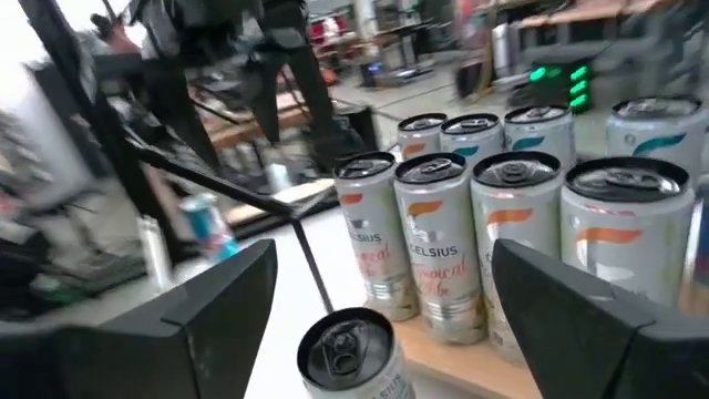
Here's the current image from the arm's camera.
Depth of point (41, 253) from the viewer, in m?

0.63 metres.

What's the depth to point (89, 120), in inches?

21 inches.

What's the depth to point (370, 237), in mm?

307 millimetres.

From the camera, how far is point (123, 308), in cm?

58 centimetres.

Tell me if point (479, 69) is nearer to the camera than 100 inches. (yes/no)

No.

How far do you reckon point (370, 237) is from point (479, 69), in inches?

166 inches.

